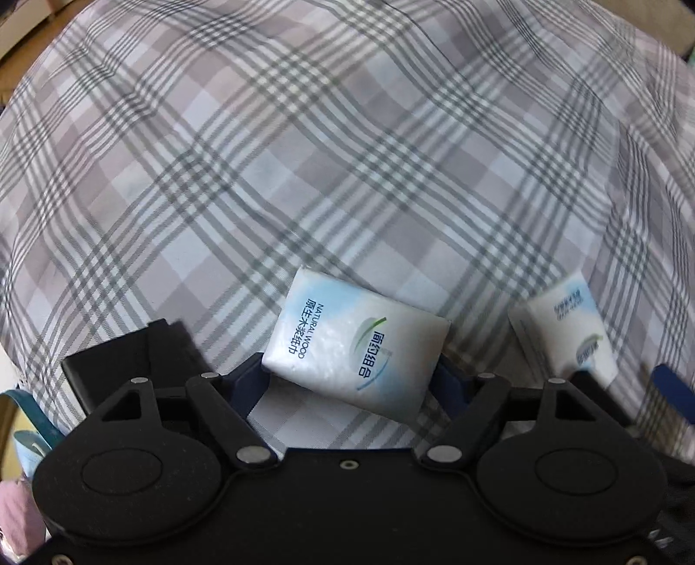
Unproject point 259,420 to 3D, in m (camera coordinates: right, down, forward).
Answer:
(-0.047, 0.071, 0.152)

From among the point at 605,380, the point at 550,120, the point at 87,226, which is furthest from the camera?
the point at 550,120

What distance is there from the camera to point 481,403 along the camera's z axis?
0.080 meters

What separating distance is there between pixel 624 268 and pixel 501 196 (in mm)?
124

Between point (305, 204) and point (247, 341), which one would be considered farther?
point (305, 204)

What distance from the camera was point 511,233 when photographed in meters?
0.189

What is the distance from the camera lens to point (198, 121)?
0.183 metres

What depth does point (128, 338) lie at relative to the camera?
0.128m

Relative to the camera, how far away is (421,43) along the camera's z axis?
20.5 cm

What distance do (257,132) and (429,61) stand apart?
149 mm

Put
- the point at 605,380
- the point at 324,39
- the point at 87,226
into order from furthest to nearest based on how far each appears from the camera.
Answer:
the point at 324,39 > the point at 87,226 > the point at 605,380

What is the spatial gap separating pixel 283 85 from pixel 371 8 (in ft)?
0.363

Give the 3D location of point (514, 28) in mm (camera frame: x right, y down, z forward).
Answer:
(180, -280, 239)

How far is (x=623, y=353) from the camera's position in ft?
0.559

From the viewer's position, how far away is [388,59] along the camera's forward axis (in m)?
0.202

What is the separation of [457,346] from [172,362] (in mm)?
147

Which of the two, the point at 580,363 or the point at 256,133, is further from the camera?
the point at 256,133

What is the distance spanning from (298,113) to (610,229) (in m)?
0.251

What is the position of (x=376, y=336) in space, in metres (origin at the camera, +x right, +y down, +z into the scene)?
(0.010, 0.021, 0.128)

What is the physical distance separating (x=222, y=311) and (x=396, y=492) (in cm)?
14.1

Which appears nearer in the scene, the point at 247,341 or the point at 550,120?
the point at 247,341

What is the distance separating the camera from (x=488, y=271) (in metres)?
0.181

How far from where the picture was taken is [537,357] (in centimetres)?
15.2
